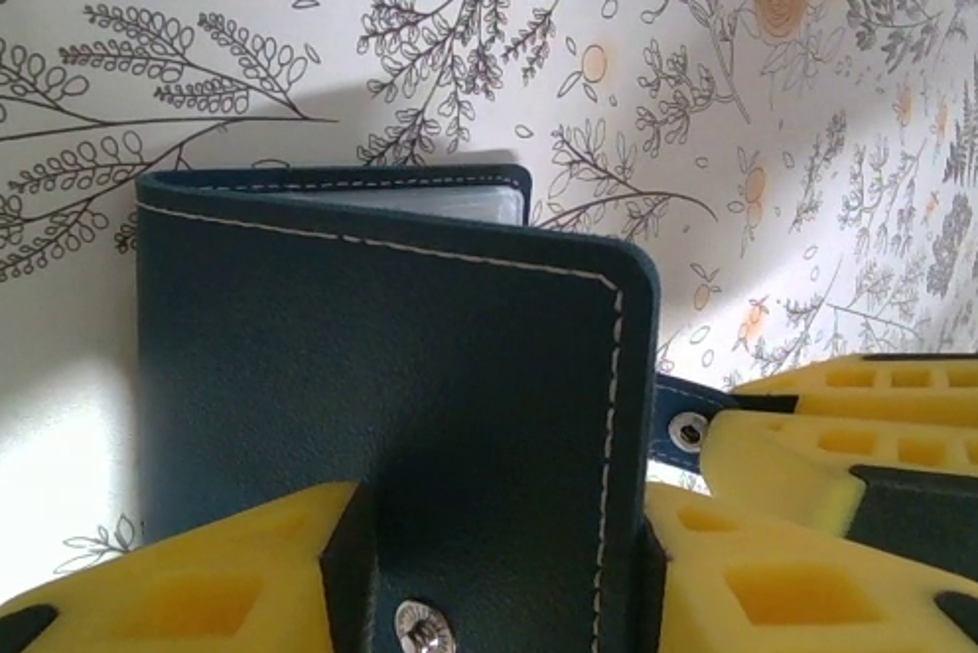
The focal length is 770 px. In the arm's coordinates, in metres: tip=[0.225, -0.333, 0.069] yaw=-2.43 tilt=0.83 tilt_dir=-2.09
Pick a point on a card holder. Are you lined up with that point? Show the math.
Card holder: at (338, 334)
Where the gripper would land if lowered vertically: (262, 395)
Error right in the image ≈ -0.012 m (as if seen from straight overhead; perspective puts the point's pixel right of the landing spot)
Error up in the image ≈ 0.023 m
Image right, in the arm's axes = (cos(yaw), sin(yaw)) = (cos(-2.43), sin(-2.43)) = (-0.757, -0.653)
Image up, in the arm's axes = (-sin(yaw), cos(yaw)) = (0.653, -0.757)
Move = error right * image right + error up * image up = -0.012 * (-0.757, -0.653) + 0.023 * (0.653, -0.757) = (0.024, -0.010) m
New position = tip + move = (0.225, -0.333) + (0.024, -0.010) = (0.249, -0.343) m
Length of the move = sqrt(0.024^2 + (-0.010)^2) = 0.026 m
Lined up (within 0.02 m)? 0.026 >= 0.02, so no
